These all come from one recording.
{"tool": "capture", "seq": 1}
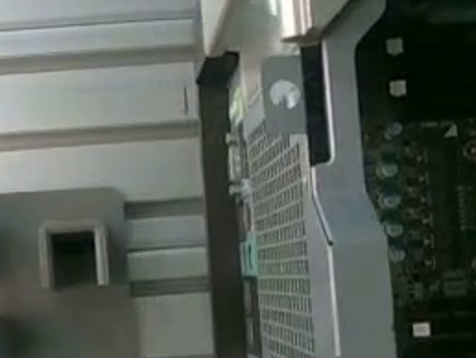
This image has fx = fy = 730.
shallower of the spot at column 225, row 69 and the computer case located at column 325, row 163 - The computer case located at column 325, row 163.
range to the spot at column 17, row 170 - 36 cm.
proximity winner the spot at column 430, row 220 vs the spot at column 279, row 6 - The spot at column 279, row 6.
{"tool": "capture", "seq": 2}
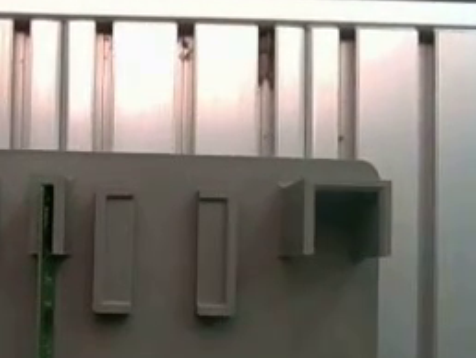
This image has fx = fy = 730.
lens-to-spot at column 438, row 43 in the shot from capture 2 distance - 38 cm.
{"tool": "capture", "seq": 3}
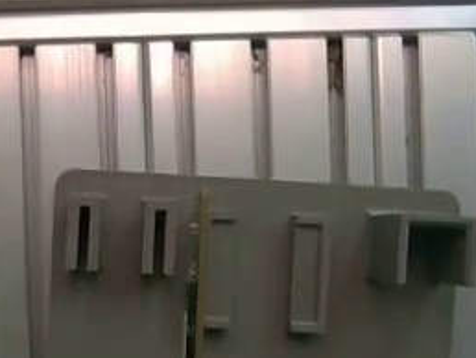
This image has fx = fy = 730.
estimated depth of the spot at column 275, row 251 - 37 cm.
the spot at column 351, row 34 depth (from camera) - 40 cm.
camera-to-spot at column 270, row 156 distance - 39 cm.
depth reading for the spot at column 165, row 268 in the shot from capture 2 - 34 cm.
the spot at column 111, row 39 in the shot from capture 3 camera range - 38 cm.
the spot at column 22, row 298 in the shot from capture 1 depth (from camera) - 35 cm.
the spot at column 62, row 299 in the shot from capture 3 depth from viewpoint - 36 cm.
